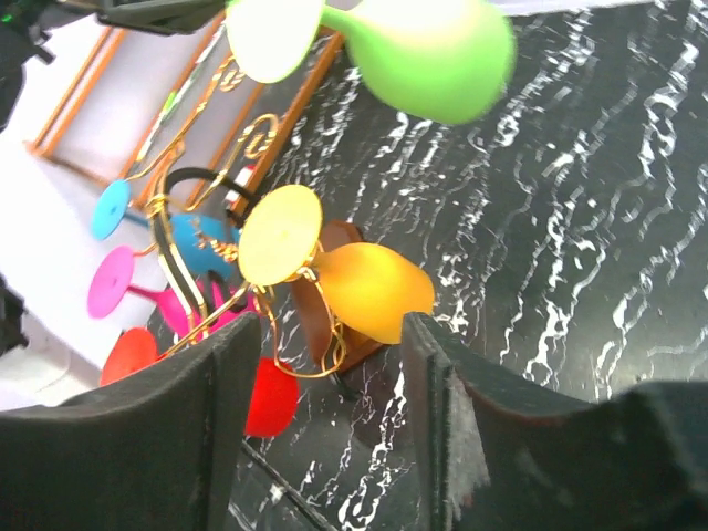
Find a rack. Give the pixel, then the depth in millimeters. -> x=162, y=208, 369 millimetres
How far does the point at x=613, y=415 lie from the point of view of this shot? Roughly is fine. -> 39 millimetres
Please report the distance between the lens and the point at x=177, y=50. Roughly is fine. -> 787 millimetres
